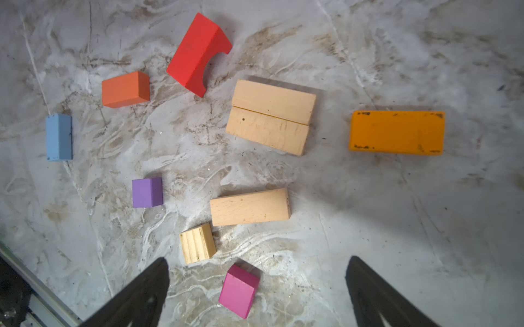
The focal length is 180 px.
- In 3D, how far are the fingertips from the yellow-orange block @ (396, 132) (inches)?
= 5.1
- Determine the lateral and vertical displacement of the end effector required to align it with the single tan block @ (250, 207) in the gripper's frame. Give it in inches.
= 0.2 to the left and 0.9 down
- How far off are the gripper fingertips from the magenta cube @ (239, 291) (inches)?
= 3.8
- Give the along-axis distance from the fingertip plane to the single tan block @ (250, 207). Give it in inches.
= 2.8
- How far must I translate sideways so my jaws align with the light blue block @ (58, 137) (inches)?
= 10.7 to the left
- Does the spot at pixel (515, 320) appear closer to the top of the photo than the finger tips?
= no
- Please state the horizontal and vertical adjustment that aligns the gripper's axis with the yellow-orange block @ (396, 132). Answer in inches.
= 4.1 to the right and 1.8 up
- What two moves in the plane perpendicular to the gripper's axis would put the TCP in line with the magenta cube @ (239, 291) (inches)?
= 0.6 to the left and 3.5 down
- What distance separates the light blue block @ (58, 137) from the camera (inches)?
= 9.9
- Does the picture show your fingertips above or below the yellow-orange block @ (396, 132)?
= below
